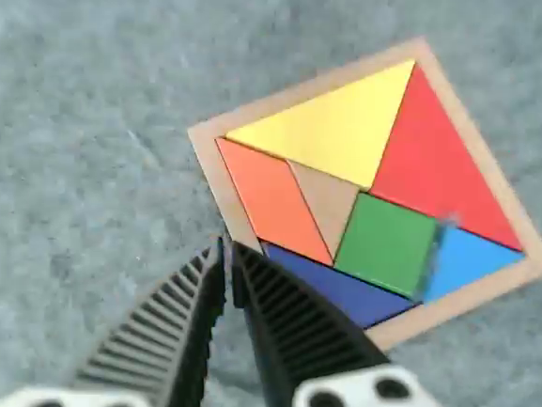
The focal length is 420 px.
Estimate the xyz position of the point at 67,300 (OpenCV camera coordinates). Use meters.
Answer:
(-0.087, 0.042, 0.183)

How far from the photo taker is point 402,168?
18.7 cm

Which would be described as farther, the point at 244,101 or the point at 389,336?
the point at 244,101

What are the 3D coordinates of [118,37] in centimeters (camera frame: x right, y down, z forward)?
(-7.7, -8.4, 21.5)

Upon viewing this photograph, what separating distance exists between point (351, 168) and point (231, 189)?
5.4cm

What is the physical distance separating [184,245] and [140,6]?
12.8 cm

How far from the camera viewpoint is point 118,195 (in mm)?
194

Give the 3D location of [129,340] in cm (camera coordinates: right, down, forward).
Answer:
(-2.9, 2.8, 8.7)

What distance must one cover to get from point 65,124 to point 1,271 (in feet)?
0.237

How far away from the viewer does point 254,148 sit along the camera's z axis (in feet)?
0.622

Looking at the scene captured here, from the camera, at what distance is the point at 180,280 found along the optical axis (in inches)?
4.21

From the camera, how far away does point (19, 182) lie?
196 mm

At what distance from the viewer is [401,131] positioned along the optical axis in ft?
0.627

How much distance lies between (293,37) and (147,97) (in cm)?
7.8

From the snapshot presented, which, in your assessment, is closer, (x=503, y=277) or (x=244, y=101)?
(x=503, y=277)

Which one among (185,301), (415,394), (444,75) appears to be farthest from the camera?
(444,75)

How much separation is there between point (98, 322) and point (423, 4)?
217 mm

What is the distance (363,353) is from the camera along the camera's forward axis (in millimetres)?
84

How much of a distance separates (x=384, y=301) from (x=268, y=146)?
3.26 inches

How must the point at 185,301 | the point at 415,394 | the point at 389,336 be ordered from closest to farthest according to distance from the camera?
the point at 415,394
the point at 185,301
the point at 389,336

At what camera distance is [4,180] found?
19.7 cm

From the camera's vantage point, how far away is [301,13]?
0.217 metres

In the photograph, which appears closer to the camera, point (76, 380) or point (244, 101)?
point (76, 380)
